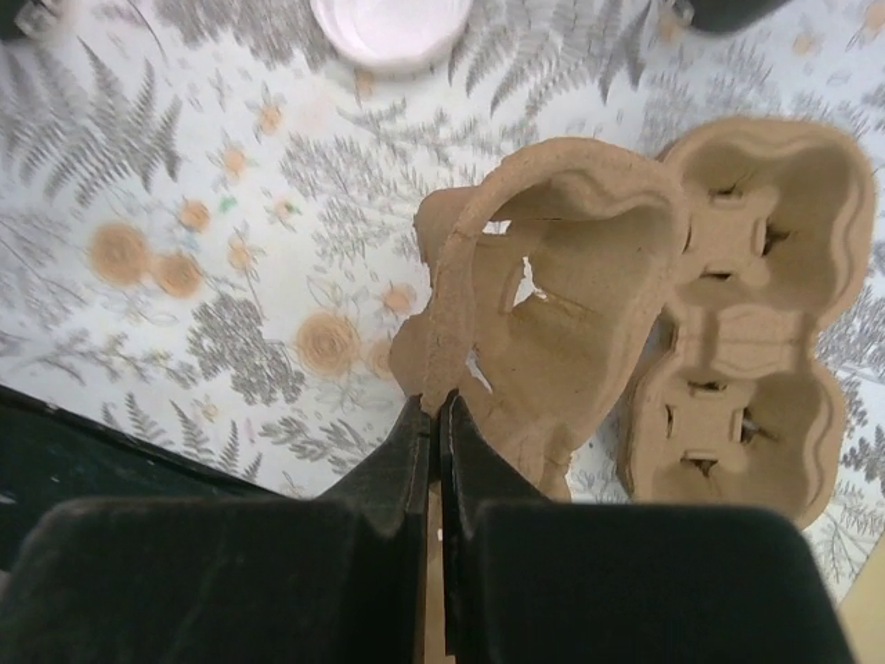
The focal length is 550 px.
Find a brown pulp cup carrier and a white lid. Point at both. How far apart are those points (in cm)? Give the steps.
Brown pulp cup carrier: pixel (736, 414), depth ≈ 31.1 cm
White lid: pixel (385, 35), depth ≈ 30.8 cm
Offset in the image plane ≈ 29.7 cm
Depth offset = 31.1 − 30.8 = 0.3 cm
Straight-line distance = √(offset in the image plane² + depth offset²) = √(29.7² + 0.3²) = 29.7 cm
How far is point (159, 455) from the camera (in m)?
0.370
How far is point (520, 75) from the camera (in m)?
0.319
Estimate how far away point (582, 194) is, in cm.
12.9
